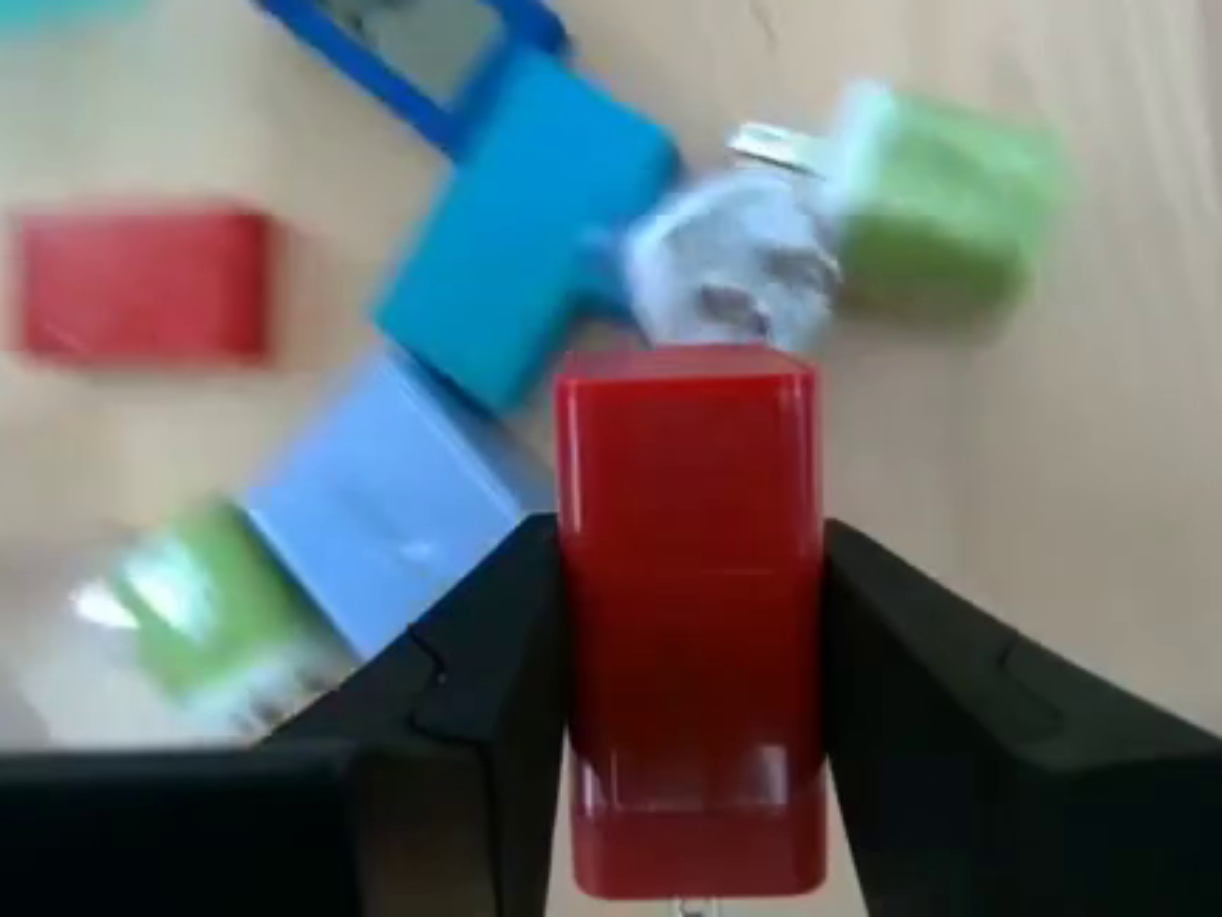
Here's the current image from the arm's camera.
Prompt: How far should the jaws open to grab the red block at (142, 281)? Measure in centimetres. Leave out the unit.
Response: 3.5

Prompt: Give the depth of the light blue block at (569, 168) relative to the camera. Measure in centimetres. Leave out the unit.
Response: 17.2

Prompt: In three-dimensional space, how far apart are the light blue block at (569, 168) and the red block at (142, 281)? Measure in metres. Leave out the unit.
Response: 0.099

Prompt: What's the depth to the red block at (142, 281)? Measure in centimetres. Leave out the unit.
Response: 19.8

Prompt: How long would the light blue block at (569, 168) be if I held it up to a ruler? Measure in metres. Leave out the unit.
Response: 0.061

